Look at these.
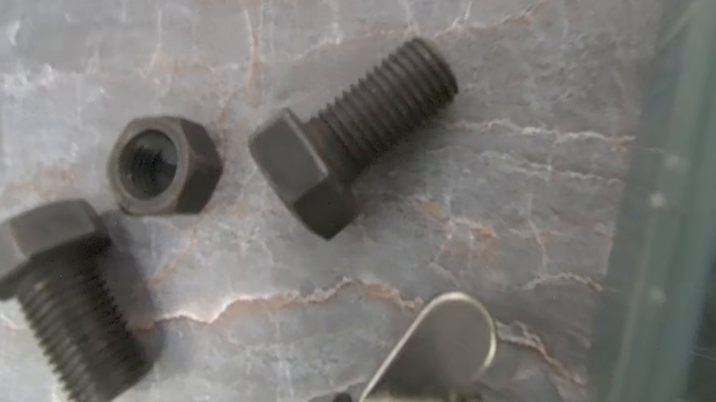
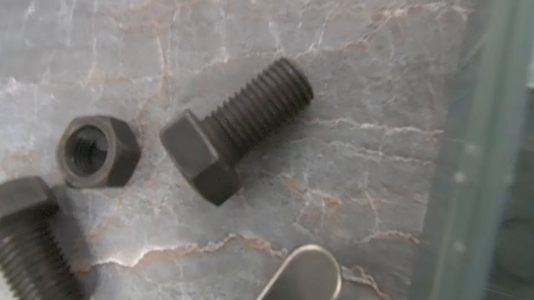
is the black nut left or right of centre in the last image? Left.
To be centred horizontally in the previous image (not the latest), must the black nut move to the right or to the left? Right.
